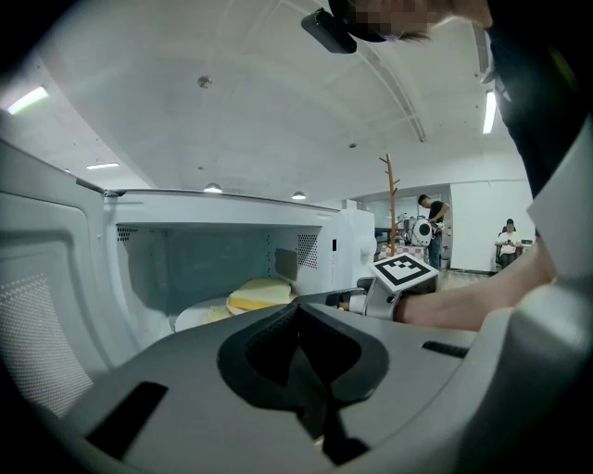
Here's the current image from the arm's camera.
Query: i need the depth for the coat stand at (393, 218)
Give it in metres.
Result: Depth: 1.119 metres.
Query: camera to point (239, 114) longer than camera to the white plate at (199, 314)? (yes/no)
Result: yes
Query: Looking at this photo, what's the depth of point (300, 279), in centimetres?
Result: It's 29.5 centimetres away.
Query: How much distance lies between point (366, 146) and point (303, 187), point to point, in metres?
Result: Looks like 3.032 metres.
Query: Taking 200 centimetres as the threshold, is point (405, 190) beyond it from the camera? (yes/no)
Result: yes
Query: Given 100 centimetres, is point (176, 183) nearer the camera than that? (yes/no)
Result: no
